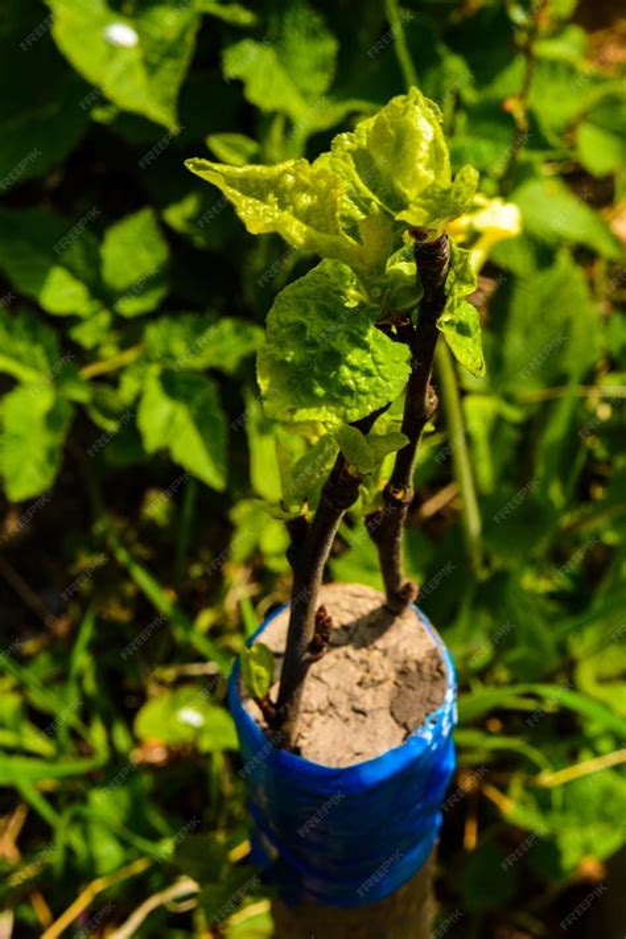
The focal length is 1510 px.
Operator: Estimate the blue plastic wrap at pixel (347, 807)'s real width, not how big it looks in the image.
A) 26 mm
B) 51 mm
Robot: B
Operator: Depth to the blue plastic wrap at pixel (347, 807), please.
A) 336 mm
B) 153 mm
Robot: A
